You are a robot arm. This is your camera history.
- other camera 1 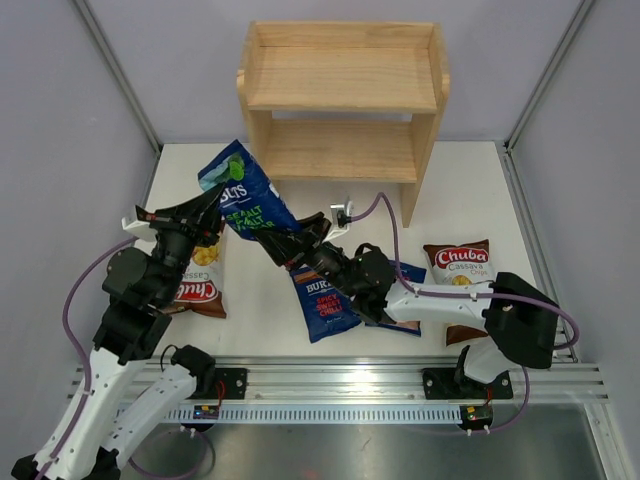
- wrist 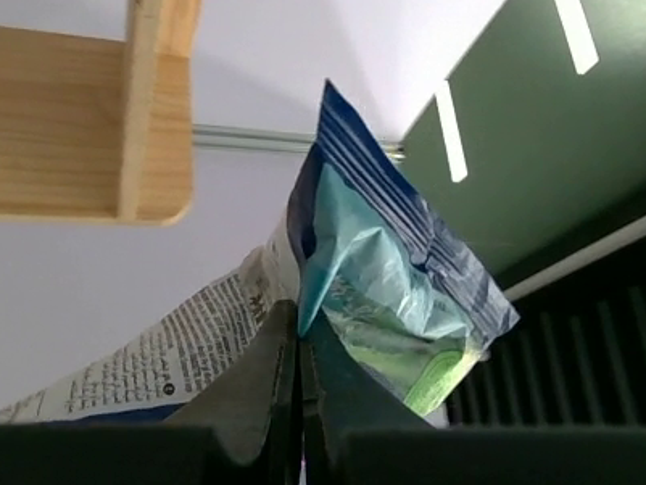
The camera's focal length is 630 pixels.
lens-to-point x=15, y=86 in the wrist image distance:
563 millimetres
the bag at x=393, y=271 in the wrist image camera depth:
132 millimetres
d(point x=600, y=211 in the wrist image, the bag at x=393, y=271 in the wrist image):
1902 millimetres
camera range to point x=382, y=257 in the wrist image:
130 millimetres
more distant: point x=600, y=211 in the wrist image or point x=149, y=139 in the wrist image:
point x=600, y=211 in the wrist image
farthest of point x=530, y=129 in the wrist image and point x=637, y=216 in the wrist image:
point x=637, y=216 in the wrist image
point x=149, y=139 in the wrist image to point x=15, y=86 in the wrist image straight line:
128 millimetres
